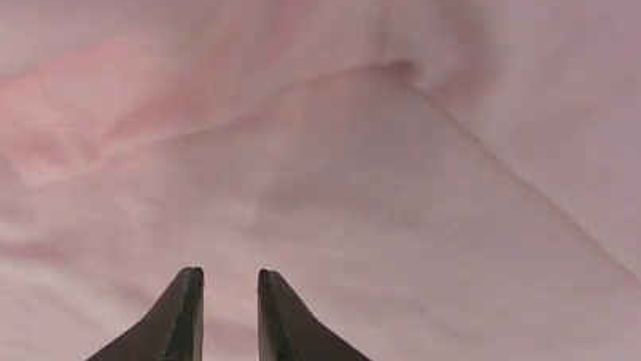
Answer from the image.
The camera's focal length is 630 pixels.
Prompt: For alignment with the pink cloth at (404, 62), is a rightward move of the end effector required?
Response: Yes

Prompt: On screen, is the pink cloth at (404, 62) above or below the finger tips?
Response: Above

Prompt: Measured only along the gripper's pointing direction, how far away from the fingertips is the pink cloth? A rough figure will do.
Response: Around 0.04 m

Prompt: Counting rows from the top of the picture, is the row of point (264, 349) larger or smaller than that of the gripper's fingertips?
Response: Larger

